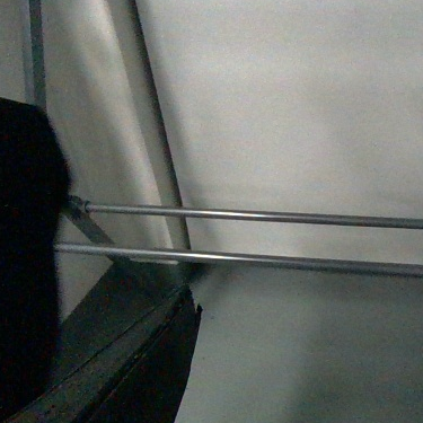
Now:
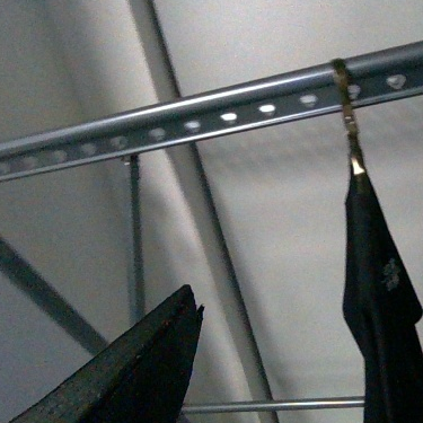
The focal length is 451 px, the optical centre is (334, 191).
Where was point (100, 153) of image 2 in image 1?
out of view
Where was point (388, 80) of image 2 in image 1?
out of view
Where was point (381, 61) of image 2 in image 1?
out of view
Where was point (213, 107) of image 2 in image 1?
out of view
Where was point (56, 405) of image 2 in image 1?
on the gripper
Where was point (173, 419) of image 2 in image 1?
on the gripper
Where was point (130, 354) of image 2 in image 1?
on the gripper
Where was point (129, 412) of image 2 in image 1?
on the gripper
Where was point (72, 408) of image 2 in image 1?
on the gripper
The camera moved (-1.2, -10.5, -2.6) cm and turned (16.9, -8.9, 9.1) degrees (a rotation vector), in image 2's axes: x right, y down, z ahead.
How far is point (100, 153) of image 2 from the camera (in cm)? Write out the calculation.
Same point in image 1: out of view, so can't triangulate
Estimated depth ≈ 60.7 cm
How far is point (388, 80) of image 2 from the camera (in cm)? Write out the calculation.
Same point in image 1: out of view, so can't triangulate
Estimated depth ≈ 51.7 cm
